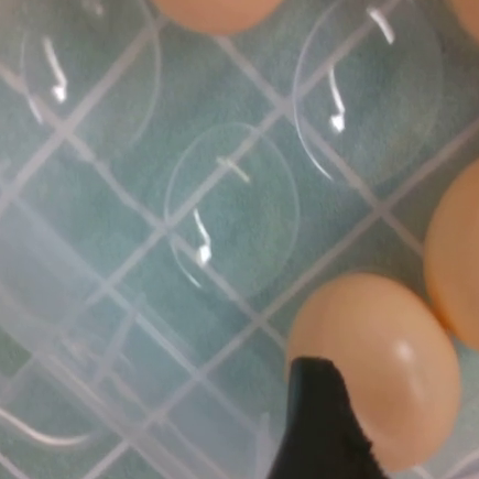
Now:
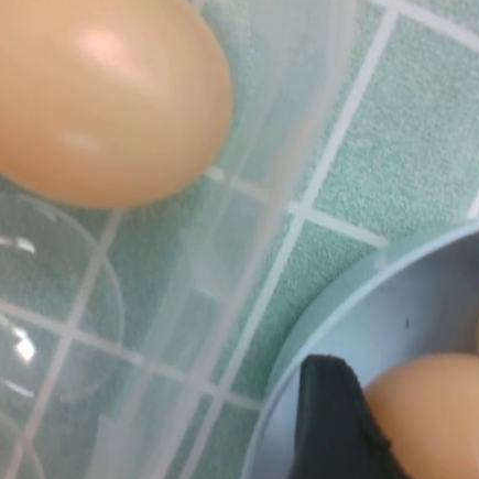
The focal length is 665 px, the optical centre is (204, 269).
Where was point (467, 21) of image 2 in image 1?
out of view
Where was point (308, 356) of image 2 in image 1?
on the gripper
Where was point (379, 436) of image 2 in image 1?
on the gripper
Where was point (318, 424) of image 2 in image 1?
on the gripper
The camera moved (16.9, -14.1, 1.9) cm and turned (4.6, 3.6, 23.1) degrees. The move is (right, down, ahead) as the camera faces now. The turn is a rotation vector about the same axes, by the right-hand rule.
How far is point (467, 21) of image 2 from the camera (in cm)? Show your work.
Match in image 1: out of view, so can't triangulate
Depth by eye ≈ 14.2 cm
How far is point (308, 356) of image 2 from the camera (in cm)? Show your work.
Match in image 1: it moves with the camera, so can't triangulate
Depth by eye ≈ 11.6 cm
